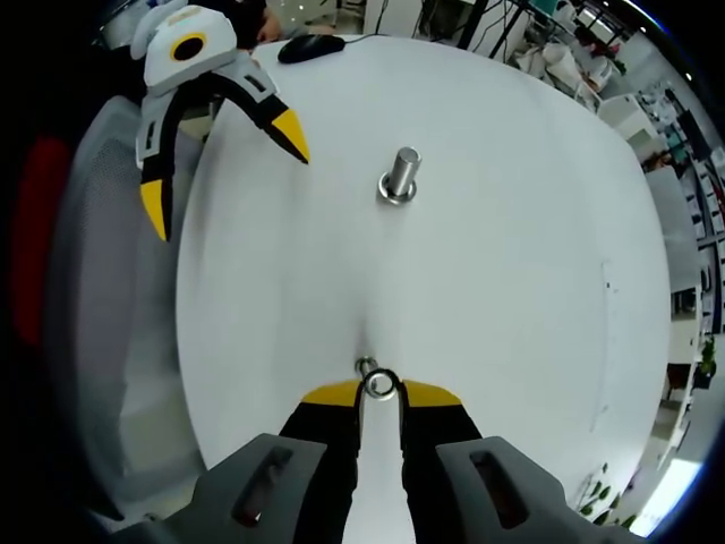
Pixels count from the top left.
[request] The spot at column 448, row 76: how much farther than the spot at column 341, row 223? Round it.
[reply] 2 in
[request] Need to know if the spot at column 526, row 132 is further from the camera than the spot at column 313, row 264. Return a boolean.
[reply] true
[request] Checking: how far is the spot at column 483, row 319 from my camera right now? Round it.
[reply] 9 in
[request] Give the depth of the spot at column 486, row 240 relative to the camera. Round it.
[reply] 9 in
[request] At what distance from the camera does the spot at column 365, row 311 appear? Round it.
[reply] 8 in
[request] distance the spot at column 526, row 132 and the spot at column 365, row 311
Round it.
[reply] 14 in
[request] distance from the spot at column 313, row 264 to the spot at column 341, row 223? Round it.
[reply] 2 in
